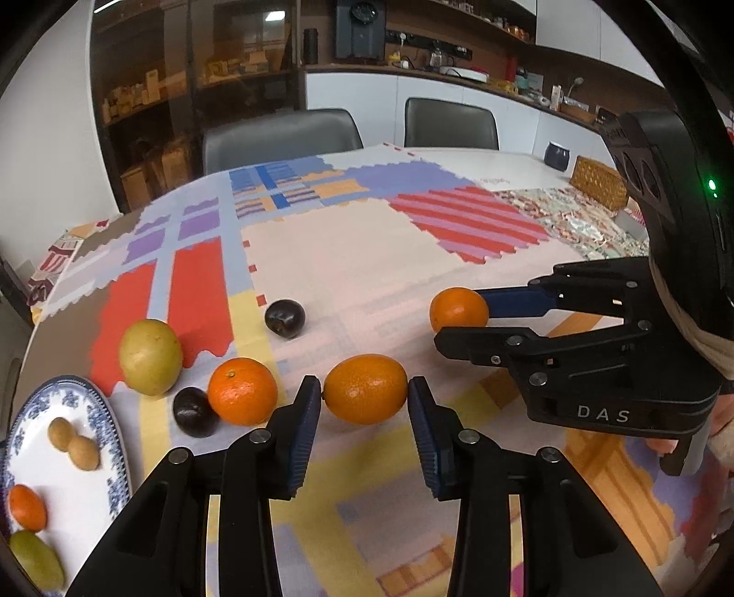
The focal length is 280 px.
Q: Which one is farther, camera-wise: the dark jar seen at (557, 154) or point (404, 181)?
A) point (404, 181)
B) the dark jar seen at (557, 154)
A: B)
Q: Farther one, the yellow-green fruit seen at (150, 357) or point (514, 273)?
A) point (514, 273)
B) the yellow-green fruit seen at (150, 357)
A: A)
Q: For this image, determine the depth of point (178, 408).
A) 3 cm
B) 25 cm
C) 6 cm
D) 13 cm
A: D)
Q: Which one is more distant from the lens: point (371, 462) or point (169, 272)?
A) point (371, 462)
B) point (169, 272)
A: B)
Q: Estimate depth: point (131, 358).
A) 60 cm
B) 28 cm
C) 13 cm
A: C)
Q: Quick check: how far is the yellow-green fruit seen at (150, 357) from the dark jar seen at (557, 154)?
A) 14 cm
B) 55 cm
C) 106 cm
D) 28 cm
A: C)
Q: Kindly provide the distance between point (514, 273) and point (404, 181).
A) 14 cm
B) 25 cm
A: B)
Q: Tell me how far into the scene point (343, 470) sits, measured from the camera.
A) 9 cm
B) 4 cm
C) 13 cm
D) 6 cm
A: C)
